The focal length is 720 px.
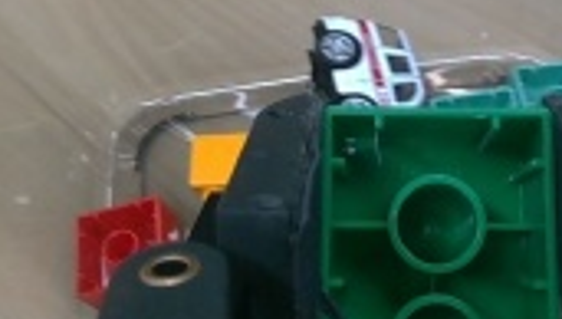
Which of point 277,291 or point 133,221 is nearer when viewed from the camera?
point 277,291

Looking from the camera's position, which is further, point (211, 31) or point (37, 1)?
point (211, 31)

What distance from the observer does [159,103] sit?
31.6cm

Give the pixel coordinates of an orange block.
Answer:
(221, 159)

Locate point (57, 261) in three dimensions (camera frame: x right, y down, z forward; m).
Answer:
(-0.083, 0.038, 0.288)

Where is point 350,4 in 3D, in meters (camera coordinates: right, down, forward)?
(0.028, -0.063, 0.285)

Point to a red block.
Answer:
(119, 248)

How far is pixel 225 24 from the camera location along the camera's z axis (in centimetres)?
29.4

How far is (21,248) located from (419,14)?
172 mm

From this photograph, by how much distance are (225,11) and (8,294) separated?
127 mm

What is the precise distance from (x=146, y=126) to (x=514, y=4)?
0.162 metres

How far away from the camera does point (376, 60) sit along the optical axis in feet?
0.849

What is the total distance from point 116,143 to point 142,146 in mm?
12

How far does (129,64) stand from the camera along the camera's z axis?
307mm

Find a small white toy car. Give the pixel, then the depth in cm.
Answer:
(369, 60), 25.8 cm

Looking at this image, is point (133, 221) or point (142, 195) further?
point (142, 195)

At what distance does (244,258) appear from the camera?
72mm

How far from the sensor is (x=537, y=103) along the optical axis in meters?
0.260

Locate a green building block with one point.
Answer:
[438, 291]

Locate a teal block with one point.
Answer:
(550,87)

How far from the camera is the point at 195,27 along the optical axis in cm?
29.3

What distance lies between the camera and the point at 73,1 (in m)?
0.260
